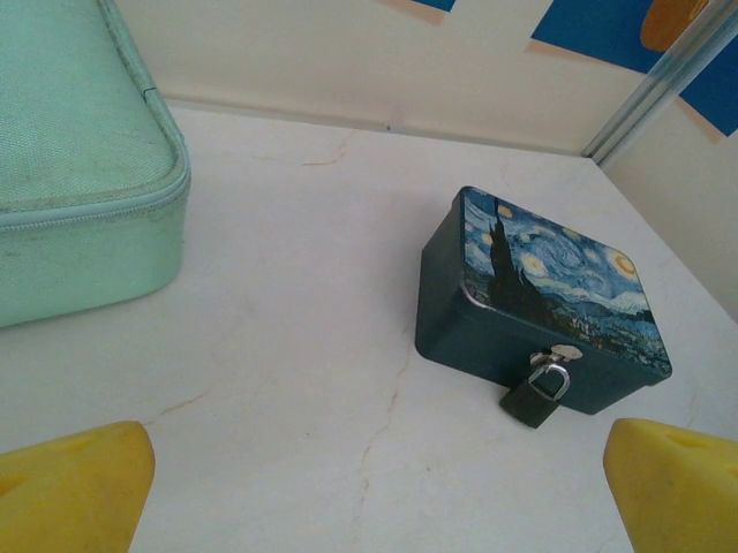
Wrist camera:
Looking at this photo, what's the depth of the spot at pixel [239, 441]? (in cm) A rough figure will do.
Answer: 25cm
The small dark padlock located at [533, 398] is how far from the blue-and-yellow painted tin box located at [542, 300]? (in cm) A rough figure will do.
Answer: 7cm
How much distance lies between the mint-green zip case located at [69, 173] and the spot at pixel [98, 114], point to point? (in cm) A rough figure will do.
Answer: 5cm
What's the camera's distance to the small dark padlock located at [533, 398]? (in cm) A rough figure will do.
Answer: 32cm
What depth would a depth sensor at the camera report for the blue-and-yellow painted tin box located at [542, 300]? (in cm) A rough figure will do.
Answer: 31cm
